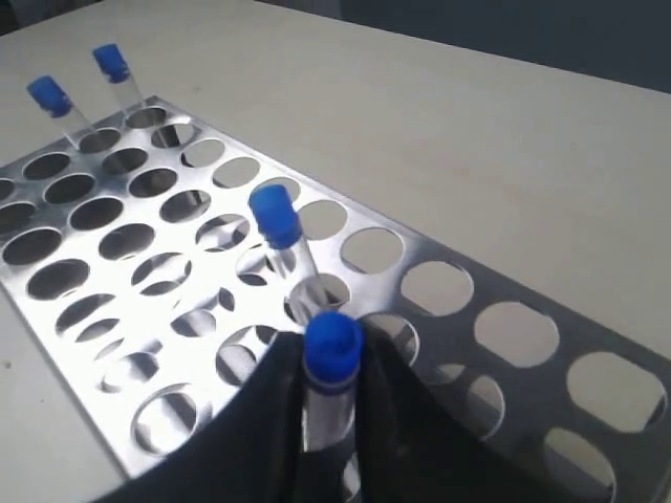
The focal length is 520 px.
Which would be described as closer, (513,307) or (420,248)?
(420,248)

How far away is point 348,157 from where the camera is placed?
374 mm

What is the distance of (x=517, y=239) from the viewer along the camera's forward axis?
290 mm

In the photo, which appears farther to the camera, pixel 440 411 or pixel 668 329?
pixel 668 329

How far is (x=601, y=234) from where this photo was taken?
28.6 centimetres

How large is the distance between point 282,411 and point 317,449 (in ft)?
0.156

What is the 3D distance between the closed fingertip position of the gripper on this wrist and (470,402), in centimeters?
3.8

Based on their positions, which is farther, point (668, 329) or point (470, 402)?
point (668, 329)

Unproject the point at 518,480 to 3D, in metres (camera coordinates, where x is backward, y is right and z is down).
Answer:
(-0.064, 0.023, 0.031)

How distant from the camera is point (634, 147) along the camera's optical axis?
1.122 feet

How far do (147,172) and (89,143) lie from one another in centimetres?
4.7

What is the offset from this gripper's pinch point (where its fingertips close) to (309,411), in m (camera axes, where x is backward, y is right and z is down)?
(0.004, -0.005, 0.009)

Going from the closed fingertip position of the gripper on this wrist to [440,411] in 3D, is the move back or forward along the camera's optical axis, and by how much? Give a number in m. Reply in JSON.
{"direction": "back", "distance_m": 0.036}

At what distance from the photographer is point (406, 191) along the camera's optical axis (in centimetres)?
33.6

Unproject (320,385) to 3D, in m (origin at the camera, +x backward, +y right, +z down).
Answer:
(-0.106, -0.003, 0.032)

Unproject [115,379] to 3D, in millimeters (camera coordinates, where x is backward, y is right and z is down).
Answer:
(-149, -62, 43)

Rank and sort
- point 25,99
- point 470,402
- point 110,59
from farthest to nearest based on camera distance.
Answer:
point 25,99
point 110,59
point 470,402

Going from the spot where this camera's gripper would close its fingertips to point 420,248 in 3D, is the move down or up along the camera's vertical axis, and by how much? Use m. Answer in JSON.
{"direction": "up", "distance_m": 0.026}

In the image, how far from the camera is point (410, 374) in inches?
3.75

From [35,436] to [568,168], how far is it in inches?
12.97

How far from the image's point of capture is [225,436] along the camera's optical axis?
0.243 feet

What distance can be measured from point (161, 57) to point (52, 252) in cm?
43.7

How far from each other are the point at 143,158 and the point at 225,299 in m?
0.107

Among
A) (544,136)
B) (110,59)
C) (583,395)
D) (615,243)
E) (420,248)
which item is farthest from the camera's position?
(544,136)

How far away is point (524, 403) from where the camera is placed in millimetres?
125

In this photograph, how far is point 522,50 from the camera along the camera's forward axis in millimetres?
778
